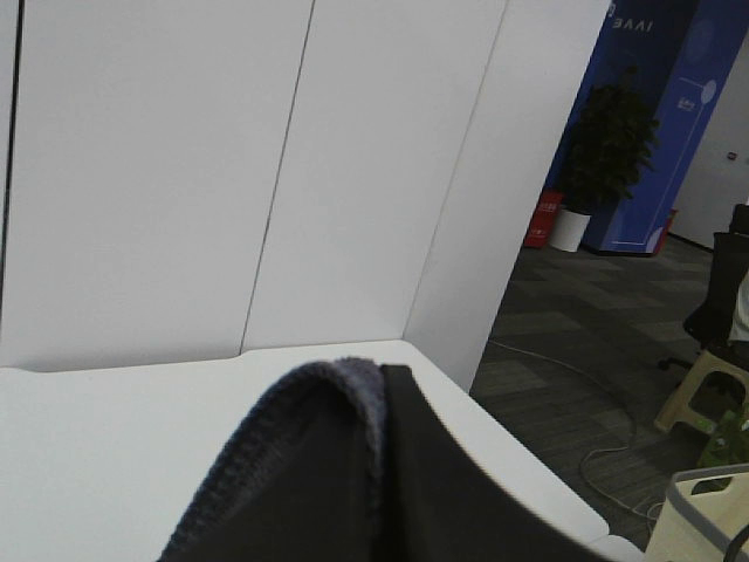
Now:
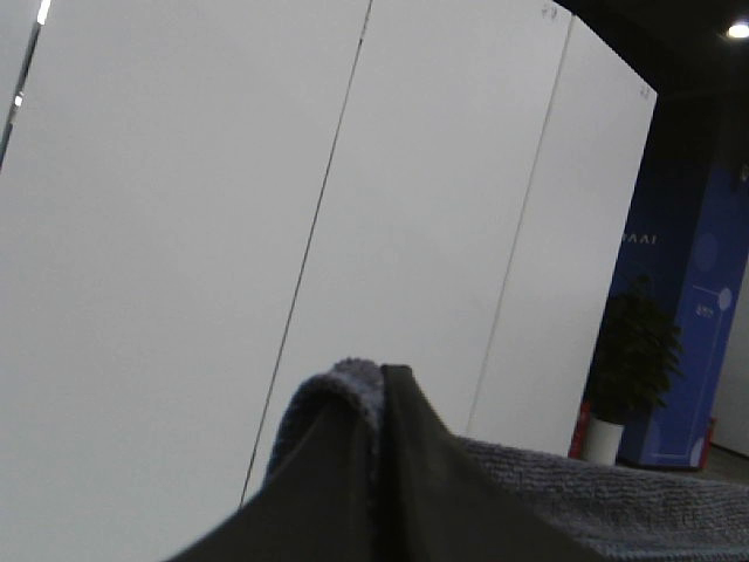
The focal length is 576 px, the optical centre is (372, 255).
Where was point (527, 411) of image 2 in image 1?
[495, 189]
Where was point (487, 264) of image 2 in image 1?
[469, 53]
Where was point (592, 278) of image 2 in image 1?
[568, 67]
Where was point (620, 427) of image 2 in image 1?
[587, 218]
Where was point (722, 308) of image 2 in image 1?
[704, 101]
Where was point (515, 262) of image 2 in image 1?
[496, 52]
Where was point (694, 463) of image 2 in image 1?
[650, 249]
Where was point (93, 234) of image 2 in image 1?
[113, 19]
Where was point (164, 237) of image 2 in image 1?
[175, 22]
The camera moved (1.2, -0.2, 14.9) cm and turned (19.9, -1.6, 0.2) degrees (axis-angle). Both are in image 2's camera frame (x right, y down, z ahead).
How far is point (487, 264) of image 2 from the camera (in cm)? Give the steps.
Match in image 1: (469, 53)
Lens distortion: small
Corrected for the turn = (469, 53) rotated by (-19.9, 1.6, -0.2) degrees = (479, 260)
Shift in x = 479 - 487 = -8 px, too small to triangulate
Estimated depth ~ 109.7 cm
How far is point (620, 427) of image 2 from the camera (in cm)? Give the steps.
Match in image 1: (587, 218)
Lens distortion: small
Corrected for the turn = (587, 218) rotated by (-19.9, 1.6, -0.2) degrees = (615, 423)
Shift in x = 615 - 620 = -5 px, too small to triangulate
Estimated depth ~ 521.8 cm
